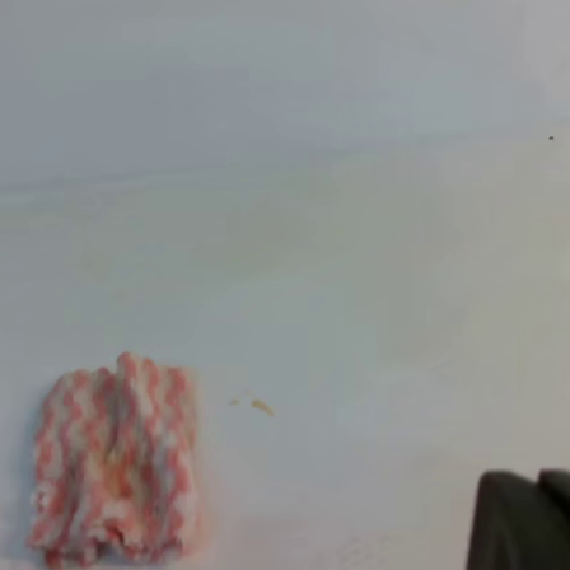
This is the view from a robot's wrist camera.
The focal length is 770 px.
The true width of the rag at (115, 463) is 7.3 cm.
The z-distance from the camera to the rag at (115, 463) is 33.7 cm.
